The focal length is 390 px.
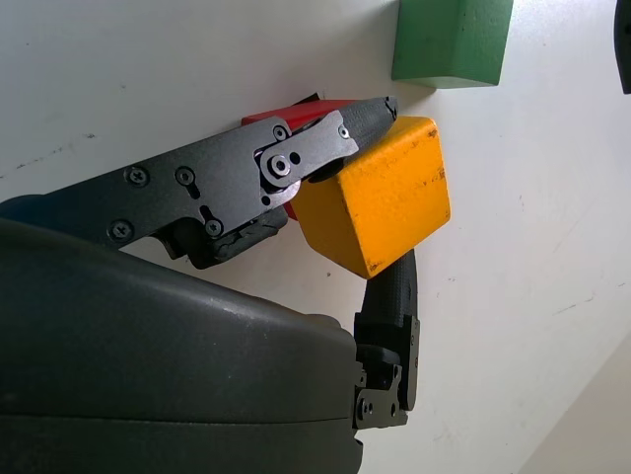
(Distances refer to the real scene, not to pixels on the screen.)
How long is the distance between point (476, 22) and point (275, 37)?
0.11 m

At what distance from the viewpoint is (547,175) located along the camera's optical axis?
38.7 cm

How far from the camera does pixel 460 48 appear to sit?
8.42 inches

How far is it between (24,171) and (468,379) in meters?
0.42

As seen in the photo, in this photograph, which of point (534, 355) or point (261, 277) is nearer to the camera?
point (261, 277)

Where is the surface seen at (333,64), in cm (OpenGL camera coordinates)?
(0.6, 10.2, -22.9)

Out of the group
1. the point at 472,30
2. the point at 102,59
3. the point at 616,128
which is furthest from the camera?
the point at 616,128

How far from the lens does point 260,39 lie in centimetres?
20.2

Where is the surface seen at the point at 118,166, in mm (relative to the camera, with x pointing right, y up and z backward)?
(-97, 34, -182)

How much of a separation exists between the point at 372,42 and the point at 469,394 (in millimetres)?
372

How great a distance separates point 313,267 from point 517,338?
0.32 meters

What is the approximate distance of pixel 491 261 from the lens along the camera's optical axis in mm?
377

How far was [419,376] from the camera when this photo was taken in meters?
0.36

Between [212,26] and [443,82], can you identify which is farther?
[443,82]

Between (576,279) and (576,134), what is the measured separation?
0.20m

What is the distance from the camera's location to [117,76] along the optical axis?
172 mm

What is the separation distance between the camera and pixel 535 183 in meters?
0.38

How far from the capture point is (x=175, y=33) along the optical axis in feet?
0.59

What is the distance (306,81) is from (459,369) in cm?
32.6

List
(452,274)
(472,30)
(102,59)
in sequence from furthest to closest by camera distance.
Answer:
(452,274) → (472,30) → (102,59)

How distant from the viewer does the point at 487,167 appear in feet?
1.09

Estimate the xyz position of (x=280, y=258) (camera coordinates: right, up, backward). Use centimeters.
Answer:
(-2.7, -1.3, -24.5)

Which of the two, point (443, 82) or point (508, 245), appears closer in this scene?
point (443, 82)
